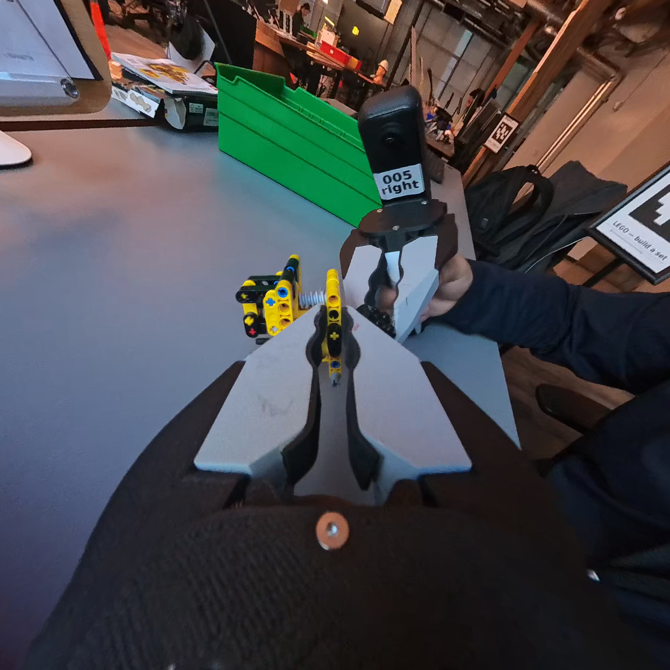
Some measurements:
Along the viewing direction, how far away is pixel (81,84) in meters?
0.243
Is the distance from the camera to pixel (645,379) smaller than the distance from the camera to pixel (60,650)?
no
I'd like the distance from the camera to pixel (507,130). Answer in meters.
2.736
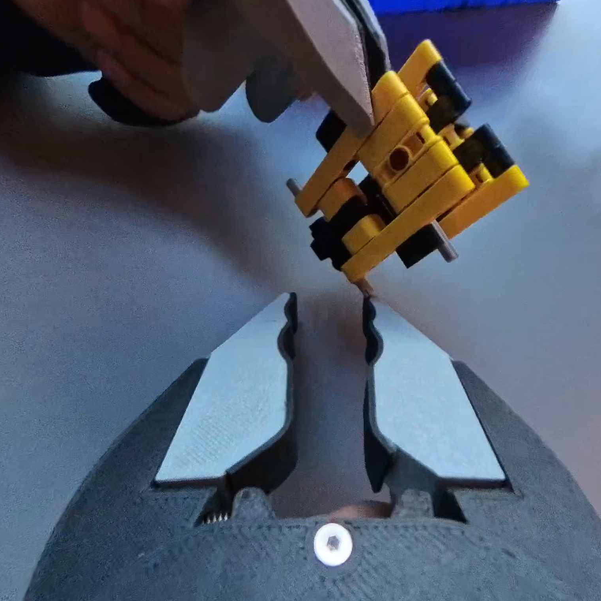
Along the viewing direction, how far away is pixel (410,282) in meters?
0.173
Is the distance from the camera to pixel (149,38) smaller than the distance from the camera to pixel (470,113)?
yes
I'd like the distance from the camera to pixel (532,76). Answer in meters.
0.241
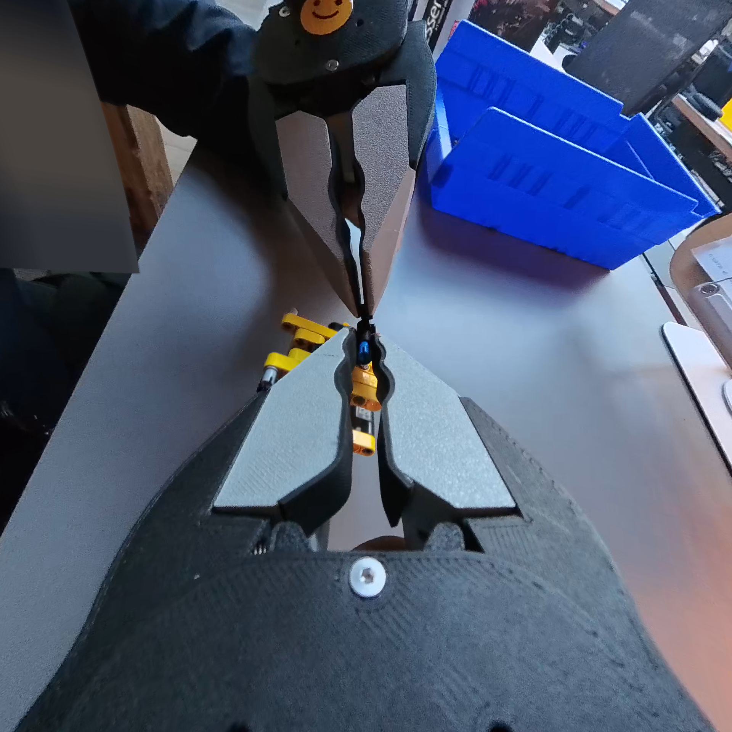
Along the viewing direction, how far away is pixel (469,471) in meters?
0.072
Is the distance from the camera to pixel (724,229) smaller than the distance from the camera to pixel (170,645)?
no
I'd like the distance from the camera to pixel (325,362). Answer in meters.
0.111
